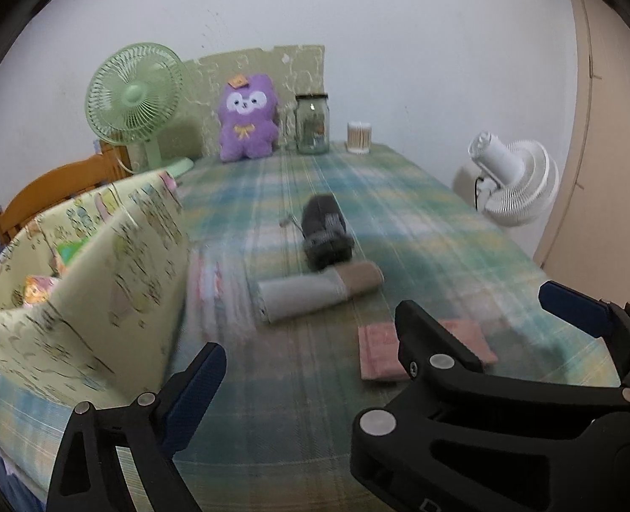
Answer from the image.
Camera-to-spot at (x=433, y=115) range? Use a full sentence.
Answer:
Relative to the camera, the spot at (x=433, y=115) sits at a depth of 62.5 cm.
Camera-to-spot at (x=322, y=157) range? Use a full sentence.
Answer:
Relative to the camera, the spot at (x=322, y=157) sits at a depth of 53.6 cm.
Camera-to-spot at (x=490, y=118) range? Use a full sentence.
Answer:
Relative to the camera, the spot at (x=490, y=118) sits at a depth of 62.5 cm.
